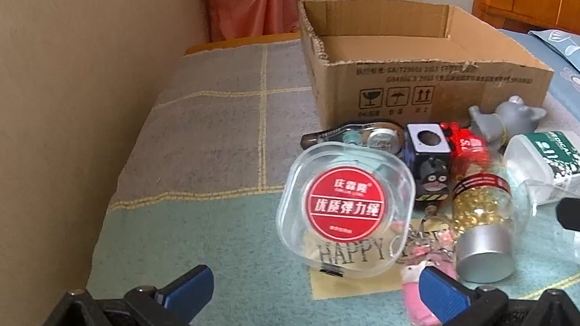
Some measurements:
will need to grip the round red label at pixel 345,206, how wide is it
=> 0.043 metres.
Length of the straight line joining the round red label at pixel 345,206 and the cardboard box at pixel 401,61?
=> 0.131 metres.
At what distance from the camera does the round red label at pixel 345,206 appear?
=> 0.168 metres.
